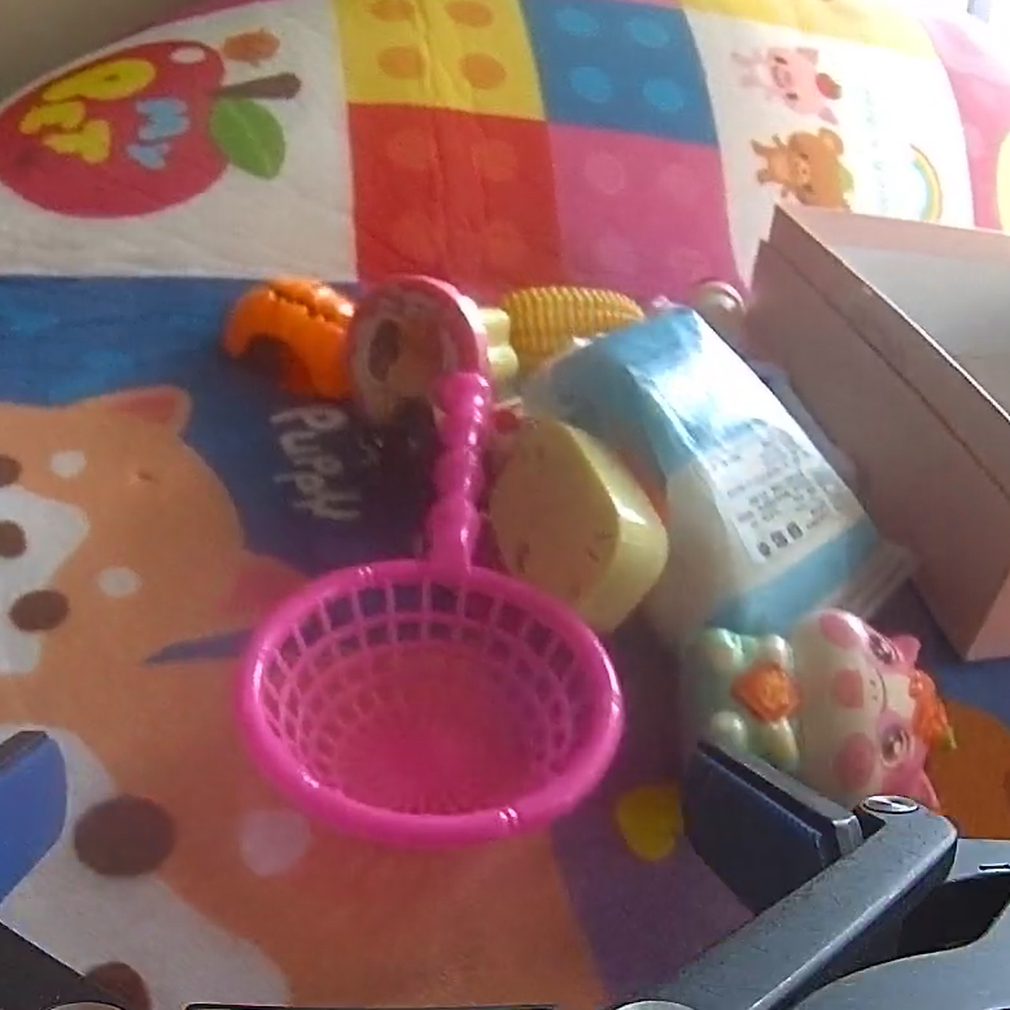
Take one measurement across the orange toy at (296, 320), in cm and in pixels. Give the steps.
Physical span ≈ 3.9 cm
Opposite edges: (281, 381), (306, 280)
Apparent span = √((306 - 281)² + (381 - 280)²) = 104 px
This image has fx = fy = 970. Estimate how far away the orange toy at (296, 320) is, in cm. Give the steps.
Distance from the camera = focal length × physical span / apparent span = 970 × 3.9 / 104 = 36.4 cm
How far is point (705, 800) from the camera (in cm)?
12.5
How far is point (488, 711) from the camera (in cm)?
23.1
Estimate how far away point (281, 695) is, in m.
0.212
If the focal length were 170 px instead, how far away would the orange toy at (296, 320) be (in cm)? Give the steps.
Distance from the camera = focal length × physical span / apparent span = 170 × 3.9 / 104 = 6.4 cm
